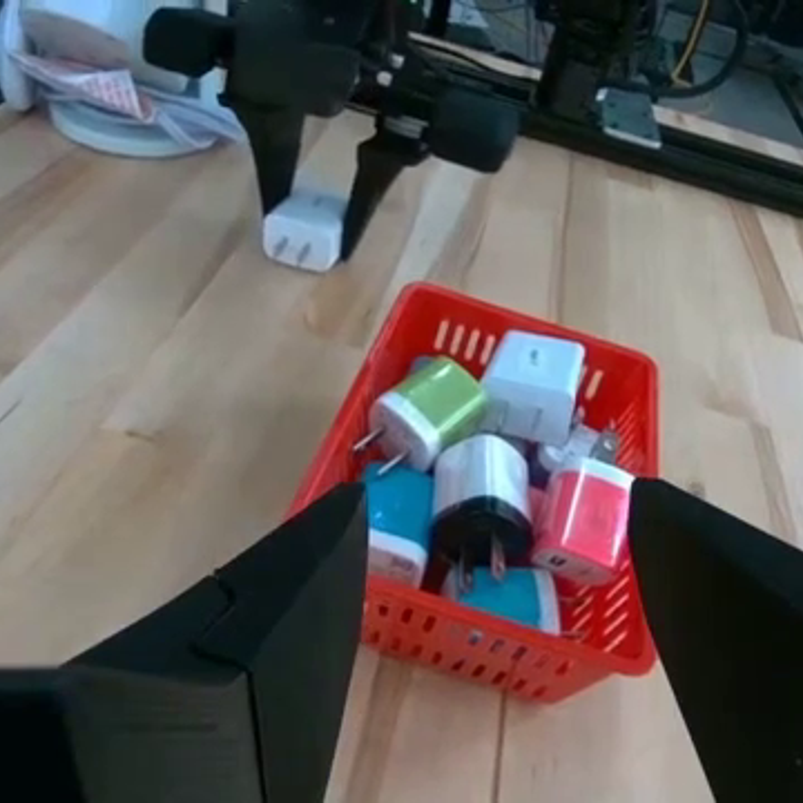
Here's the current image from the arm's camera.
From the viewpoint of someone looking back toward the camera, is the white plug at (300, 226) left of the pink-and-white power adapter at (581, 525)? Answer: no
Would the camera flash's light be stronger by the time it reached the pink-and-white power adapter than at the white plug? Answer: yes
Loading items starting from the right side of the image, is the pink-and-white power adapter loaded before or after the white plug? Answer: before
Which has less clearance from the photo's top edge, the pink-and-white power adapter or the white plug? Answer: the white plug
